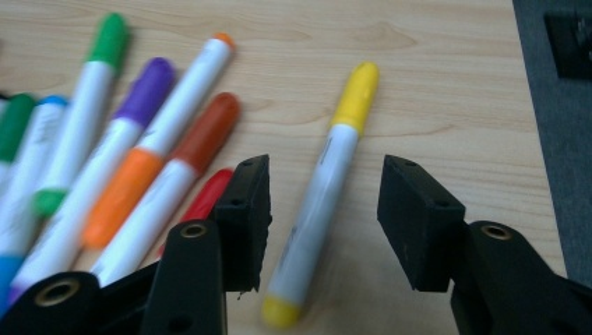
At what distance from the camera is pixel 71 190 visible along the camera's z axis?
140mm

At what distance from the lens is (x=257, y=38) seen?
19.8 cm

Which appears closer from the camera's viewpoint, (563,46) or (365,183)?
(365,183)

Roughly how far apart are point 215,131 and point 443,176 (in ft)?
0.372

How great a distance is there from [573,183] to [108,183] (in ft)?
2.946

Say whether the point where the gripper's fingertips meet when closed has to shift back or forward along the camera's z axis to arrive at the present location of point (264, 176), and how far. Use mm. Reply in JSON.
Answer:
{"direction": "back", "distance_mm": 19}

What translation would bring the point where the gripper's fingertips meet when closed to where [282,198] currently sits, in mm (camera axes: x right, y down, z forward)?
(-15, 9, 32)

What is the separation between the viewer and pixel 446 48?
18.5cm

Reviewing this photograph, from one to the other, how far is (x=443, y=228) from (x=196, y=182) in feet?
0.382

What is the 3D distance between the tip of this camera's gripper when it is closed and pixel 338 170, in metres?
0.031

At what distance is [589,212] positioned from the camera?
2.134ft

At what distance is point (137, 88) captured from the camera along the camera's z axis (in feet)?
0.539

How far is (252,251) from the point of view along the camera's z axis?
7.4cm

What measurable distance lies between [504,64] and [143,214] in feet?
0.689

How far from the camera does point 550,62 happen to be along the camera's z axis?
86.0cm

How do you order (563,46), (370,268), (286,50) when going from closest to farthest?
(370,268)
(286,50)
(563,46)

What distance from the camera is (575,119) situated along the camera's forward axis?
2.504 feet

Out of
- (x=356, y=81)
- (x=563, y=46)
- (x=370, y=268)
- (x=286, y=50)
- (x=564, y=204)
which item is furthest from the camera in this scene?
(x=563, y=46)

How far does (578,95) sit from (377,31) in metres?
0.928

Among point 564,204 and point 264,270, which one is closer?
point 264,270

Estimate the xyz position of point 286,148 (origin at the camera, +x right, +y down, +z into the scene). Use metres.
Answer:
(-0.004, -0.010, 0.158)

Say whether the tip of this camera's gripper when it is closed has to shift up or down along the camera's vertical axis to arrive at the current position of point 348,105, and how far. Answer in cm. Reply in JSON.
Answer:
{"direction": "up", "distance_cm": 3.8}

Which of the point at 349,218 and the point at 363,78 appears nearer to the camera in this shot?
the point at 349,218

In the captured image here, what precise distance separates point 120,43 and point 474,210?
0.724 feet

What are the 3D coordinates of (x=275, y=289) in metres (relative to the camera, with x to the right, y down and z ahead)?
(-0.008, 0.049, 0.120)

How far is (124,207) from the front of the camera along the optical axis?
0.135m

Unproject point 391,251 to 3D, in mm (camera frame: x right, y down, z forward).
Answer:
(41, 37, 131)
